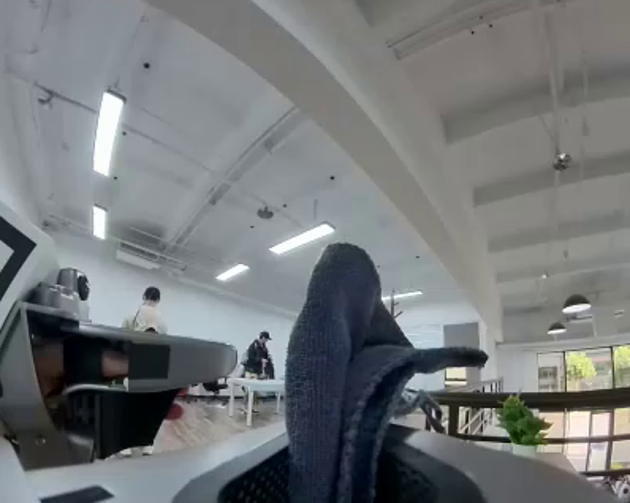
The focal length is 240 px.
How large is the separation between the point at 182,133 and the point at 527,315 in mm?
8006

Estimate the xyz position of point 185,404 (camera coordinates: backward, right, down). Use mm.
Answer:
(-3738, -2583, 2821)

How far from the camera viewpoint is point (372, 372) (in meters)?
0.074

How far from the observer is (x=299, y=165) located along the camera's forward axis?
125.84 inches

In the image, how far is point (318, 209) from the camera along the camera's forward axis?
3.970 metres

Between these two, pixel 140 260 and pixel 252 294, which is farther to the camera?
pixel 252 294

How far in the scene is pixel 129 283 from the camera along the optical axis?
14.911 ft

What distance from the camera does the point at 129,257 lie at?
4388 millimetres

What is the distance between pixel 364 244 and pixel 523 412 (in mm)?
4218

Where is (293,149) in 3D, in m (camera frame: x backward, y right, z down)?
(-2.980, -0.269, -1.273)

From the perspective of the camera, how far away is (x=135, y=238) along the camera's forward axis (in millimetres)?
4449

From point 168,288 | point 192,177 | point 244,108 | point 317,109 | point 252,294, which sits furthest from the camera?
point 252,294

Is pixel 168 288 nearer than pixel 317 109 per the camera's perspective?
No

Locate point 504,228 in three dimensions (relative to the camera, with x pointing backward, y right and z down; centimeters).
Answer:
(-354.4, 325.6, -54.2)

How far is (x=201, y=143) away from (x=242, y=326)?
4576 mm

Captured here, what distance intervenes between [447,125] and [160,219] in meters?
4.647

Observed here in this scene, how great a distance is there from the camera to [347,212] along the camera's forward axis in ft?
13.011

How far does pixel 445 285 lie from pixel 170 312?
652.1 centimetres

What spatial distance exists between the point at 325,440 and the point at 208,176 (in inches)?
145.13

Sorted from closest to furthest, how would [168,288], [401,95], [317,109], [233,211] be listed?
[317,109] < [401,95] < [233,211] < [168,288]

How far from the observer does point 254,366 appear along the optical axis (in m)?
4.120

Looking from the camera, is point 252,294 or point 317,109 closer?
point 317,109

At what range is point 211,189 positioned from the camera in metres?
3.452
